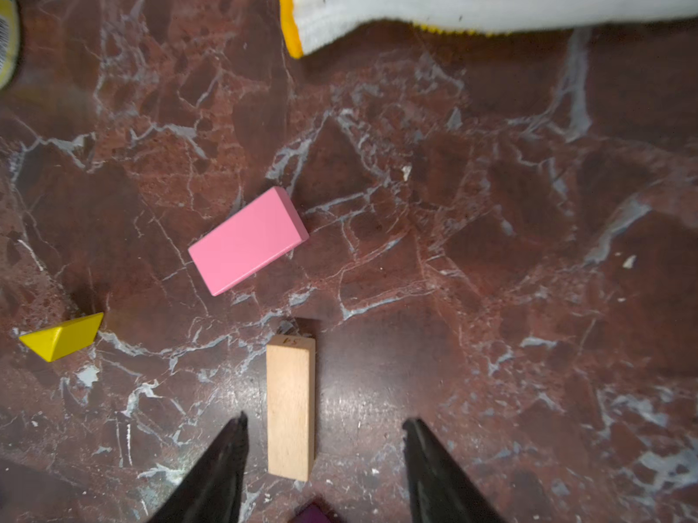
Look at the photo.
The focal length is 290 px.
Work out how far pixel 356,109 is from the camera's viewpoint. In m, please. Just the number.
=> 0.146
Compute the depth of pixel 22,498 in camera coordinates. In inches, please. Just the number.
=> 9.1
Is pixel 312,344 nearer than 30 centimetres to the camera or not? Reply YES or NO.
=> YES.
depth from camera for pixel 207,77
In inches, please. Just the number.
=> 6.1
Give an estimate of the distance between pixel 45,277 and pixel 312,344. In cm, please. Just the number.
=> 20.1
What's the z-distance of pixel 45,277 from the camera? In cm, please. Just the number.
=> 19.1
